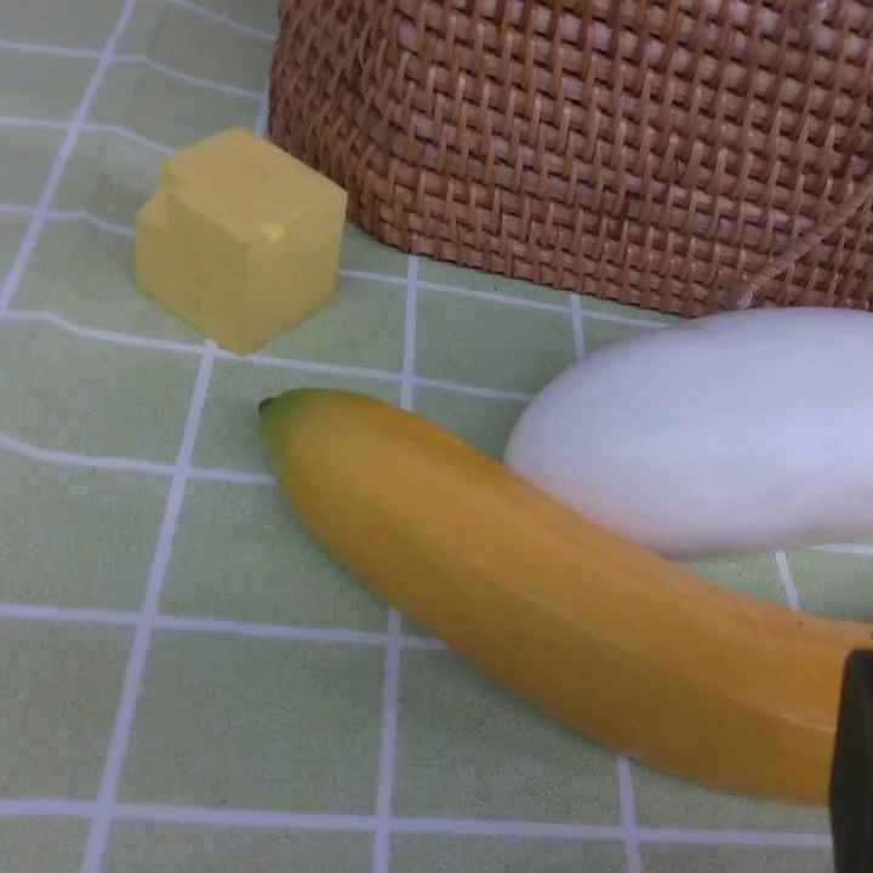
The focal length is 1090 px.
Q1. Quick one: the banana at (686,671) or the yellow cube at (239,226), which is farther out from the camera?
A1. The yellow cube.

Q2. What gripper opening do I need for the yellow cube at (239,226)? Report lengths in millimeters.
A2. 53mm.

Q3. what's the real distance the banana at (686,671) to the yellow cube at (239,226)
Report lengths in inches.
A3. 5.8in.

